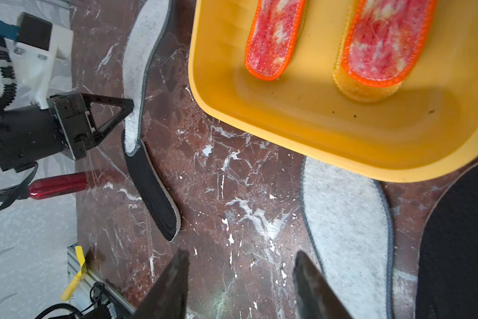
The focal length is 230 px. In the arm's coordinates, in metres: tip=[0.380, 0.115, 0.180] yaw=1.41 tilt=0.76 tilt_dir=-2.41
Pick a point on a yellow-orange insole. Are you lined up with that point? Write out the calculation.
Yellow-orange insole: at (362, 90)
Spot straight below the gripper: (337, 184)
Error right in the picture ~ 0.022 m
Error up in the picture ~ 0.085 m
Picture right, in the arm's axes = (cos(yaw), sin(yaw)) = (cos(1.41), sin(1.41)) = (0.160, 0.987)
Picture up, in the arm's axes = (-sin(yaw), cos(yaw)) = (-0.987, 0.160)
Move = error right * picture right + error up * picture up = 0.022 * (0.160, 0.987) + 0.085 * (-0.987, 0.160) = (-0.080, 0.035) m
Goal = tip + move = (0.380, 0.115) + (-0.080, 0.035) = (0.300, 0.150) m
Distance to move = sqrt((-0.080)**2 + 0.035**2) = 0.087 m
Lined up (within 0.02 m)? 0.087 >= 0.02, so no
